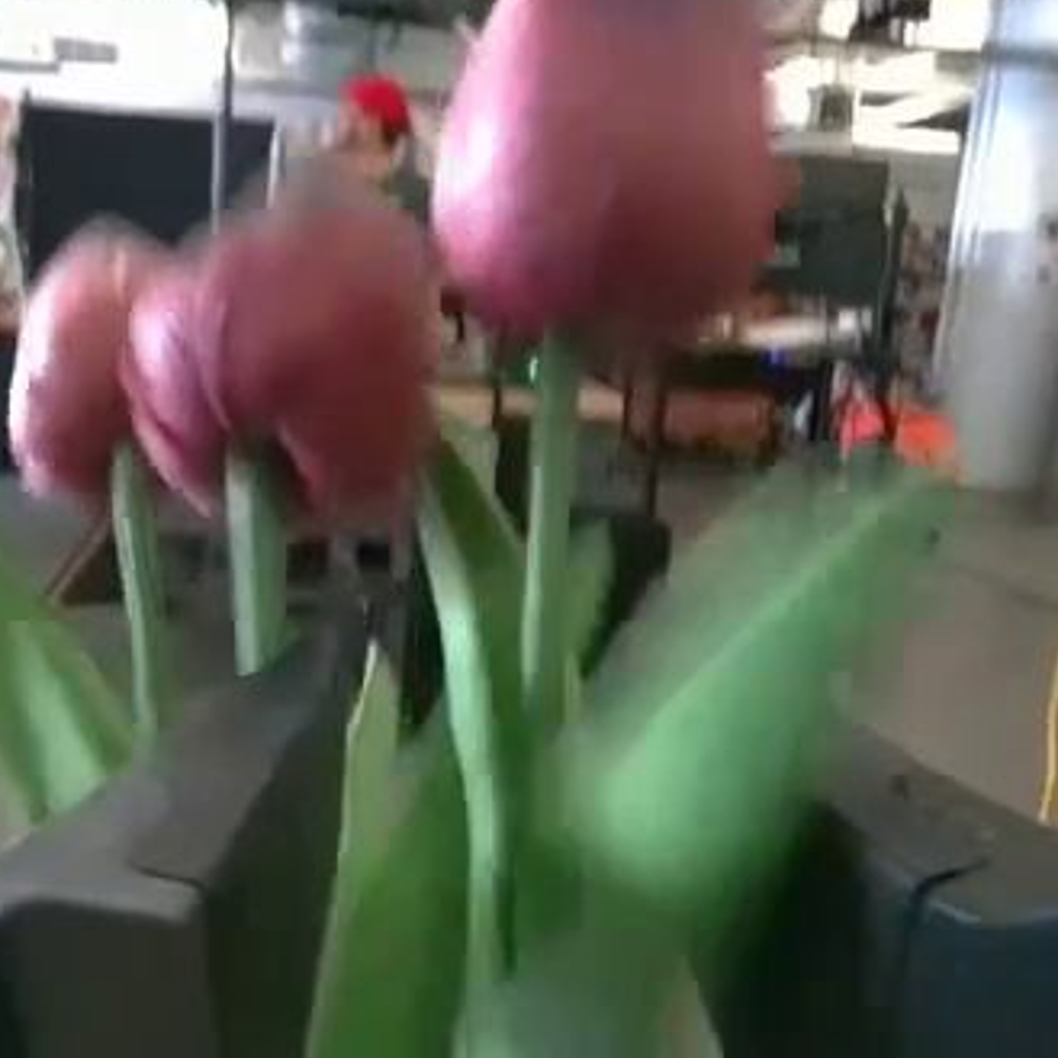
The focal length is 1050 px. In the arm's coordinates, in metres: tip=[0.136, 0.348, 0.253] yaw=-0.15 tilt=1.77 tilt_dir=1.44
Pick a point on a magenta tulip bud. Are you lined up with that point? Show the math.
Magenta tulip bud: at (606, 194)
Going straight down, the gripper lands at: (494, 670)
Offset right in the image ~ 0.007 m
Offset up in the image ~ 0.001 m
Image right, in the arm's axes = (cos(yaw), sin(yaw)) = (cos(-0.15), sin(-0.15)) = (0.989, -0.149)
Image up, in the arm's axes = (-sin(yaw), cos(yaw)) = (0.149, 0.989)
Move = offset right * image right + offset up * image up = 0.007 * (0.989, -0.149) + 0.001 * (0.149, 0.989) = (0.007, 0.000) m
Goal = tip + move = (0.136, 0.348) + (0.007, 0.000) = (0.143, 0.348) m
Distance to move = sqrt(0.007**2 + 0.000**2) = 0.007 m
Lined up (within 0.02 m)? 0.007 < 0.02, so yes
